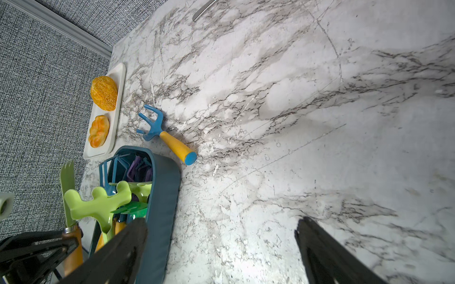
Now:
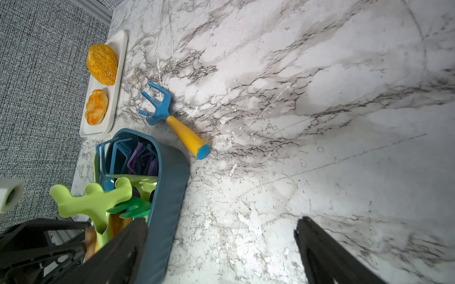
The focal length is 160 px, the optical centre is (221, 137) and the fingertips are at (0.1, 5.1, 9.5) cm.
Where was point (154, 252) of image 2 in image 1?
[153, 251]
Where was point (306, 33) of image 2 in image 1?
[263, 57]
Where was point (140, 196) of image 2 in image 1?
[138, 200]
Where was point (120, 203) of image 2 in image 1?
[122, 206]
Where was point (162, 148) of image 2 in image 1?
[156, 157]
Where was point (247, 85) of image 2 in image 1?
[223, 100]
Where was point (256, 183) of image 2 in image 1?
[233, 179]
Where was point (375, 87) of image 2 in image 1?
[311, 93]
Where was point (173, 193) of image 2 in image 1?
[166, 195]
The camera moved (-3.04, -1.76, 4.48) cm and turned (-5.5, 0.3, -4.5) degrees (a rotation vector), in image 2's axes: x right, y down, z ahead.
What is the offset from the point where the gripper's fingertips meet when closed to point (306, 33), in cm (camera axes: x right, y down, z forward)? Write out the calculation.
Same point in image 1: (263, 57)
Lens distortion: small
Without the rotation = (263, 57) rotated by (5.5, -0.3, 4.5) degrees = (271, 41)
Shift in x = 271 − 306 = -35 px
Pixels from centre = 271 − 221 = 50 px
Depth = (focal length × move right − pixels from centre × move ahead) ÷ shift = (160 × (-3.04) − 50 × 4.48) ÷ (-35) = (-486.4 − 224) ÷ (-35) = -710.4 ÷ (-35) = 20.3 cm
Right of the camera ≈ 10.9 cm
Down from the camera ≈ -12.4 cm
Offset = (right, down, depth) − fingertips = (10.9, -12.4, 20.3) − (0.1, 5.1, 9.5) = (10.8, -17.5, 10.8) cm
Would the fingertips close on that exact spot? no
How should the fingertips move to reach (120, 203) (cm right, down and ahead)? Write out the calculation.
Same point in image 1: (122, 206)
Lens distortion: small
Without the rotation = (122, 206) rotated by (5.5, -0.3, 4.5) degrees = (120, 181)
Shift in y = 181 − 203 = -22 px
Pixels from centre = 181 − 137 = 44 px
Depth = (focal length × move down − pixels from centre × move ahead) ÷ shift = (160 × (-1.76) − 44 × 4.48) ÷ (-22) = (-281.6 − 197.12) ÷ (-22) = -478.72 ÷ (-22) = 21.8 cm
Right of the camera ≈ -13.7 cm
Down from the camera ≈ 8.4 cm
Offset = (right, down, depth) − fingertips = (-13.7, 8.4, 21.8) − (0.1, 5.1, 9.5) = (-13.8, 3.3, 12.3) cm
Would the fingertips close on that exact spot? no
